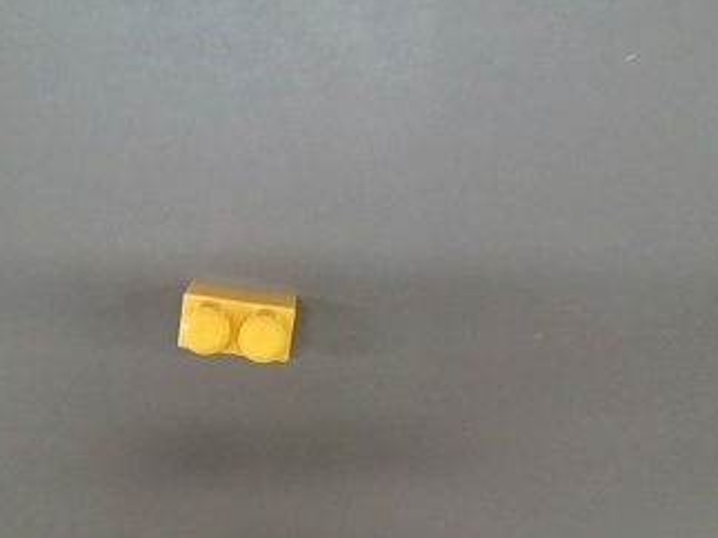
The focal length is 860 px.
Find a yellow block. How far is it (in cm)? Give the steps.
Location: (236, 321)
Opposite edges: (181, 315), (293, 331)
Apparent span = sqrt((293 - 181)^2 + (331 - 315)^2) = 113 px
True span: about 6.1 cm
Distance from the camera = focal length * true span / apparent span = 860 * 6.1 / 113 = 46.4 cm
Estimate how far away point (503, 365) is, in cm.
52.6
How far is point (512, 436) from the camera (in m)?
0.538
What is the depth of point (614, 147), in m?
0.493
